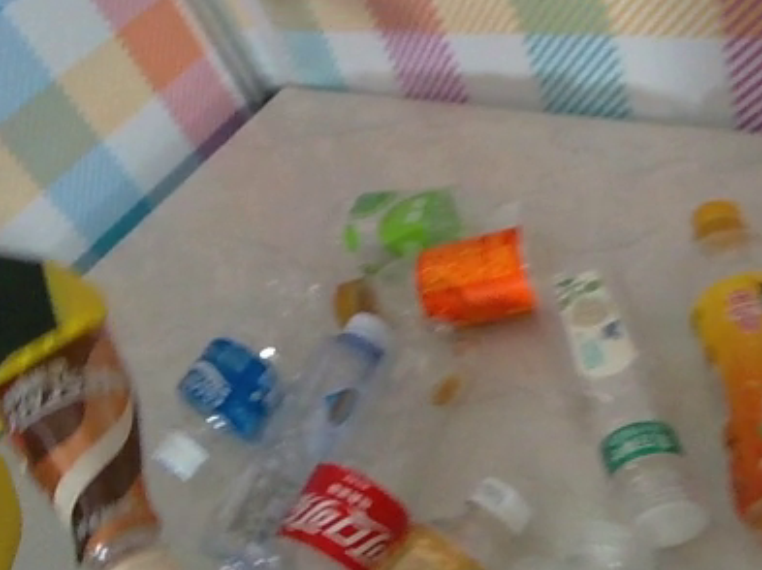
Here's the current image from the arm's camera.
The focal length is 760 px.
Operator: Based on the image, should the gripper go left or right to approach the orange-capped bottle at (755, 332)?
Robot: right
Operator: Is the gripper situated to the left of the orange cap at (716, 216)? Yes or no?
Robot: yes
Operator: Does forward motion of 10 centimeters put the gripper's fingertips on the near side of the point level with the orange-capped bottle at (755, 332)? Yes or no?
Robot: yes
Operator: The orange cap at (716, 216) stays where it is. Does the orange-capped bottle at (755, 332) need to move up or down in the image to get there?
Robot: up
